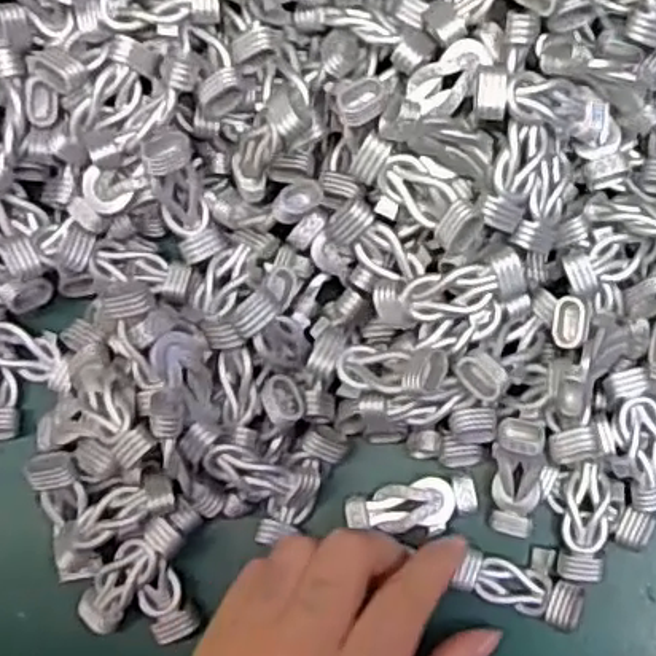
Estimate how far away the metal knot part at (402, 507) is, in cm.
30.5
